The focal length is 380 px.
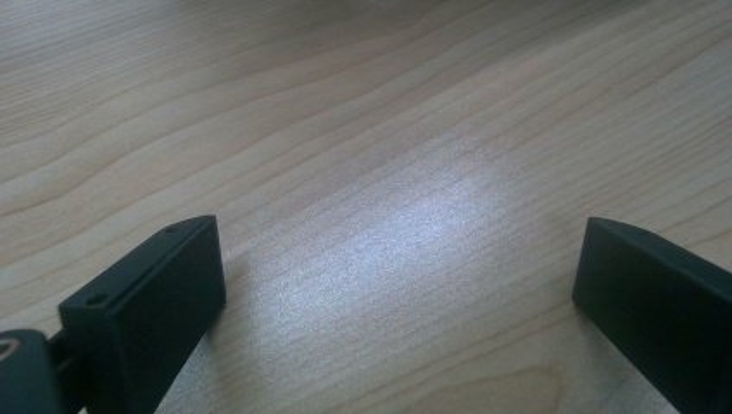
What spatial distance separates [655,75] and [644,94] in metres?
0.015

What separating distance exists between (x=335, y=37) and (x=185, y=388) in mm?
158

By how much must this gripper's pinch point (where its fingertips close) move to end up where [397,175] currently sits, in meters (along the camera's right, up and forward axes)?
(0.003, 0.020, 0.030)

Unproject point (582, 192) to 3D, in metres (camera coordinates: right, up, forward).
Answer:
(0.081, 0.006, 0.139)

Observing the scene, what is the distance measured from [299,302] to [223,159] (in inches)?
2.60

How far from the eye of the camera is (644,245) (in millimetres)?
73

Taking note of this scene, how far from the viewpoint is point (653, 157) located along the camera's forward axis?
146 millimetres

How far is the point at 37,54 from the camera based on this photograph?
0.177m

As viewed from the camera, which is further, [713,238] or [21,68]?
[21,68]

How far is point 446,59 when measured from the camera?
0.173 meters

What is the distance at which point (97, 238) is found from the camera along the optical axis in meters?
0.132

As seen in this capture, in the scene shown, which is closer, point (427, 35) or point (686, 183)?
point (686, 183)

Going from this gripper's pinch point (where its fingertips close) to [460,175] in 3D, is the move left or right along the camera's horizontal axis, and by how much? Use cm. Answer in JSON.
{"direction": "right", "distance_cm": 2.6}

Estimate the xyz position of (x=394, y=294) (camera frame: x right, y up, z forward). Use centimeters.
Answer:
(0.9, -2.8, 12.2)

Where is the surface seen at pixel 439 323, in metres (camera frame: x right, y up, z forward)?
(0.023, -0.036, 0.117)

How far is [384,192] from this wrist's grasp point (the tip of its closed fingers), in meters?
0.030

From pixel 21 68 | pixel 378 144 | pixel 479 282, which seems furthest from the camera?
pixel 21 68

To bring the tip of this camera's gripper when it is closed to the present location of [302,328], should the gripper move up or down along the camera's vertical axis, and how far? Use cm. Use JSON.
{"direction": "down", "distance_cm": 3.0}

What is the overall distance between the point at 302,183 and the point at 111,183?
0.241 ft

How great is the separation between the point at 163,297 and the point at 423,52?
153mm

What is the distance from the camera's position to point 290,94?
0.536 feet

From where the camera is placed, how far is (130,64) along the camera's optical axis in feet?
0.568

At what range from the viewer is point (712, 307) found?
0.063 m

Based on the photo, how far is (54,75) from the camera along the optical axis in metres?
0.171

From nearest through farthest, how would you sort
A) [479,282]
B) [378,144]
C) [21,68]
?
[479,282]
[378,144]
[21,68]

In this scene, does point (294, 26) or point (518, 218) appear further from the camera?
point (294, 26)

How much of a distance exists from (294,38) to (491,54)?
0.308 feet
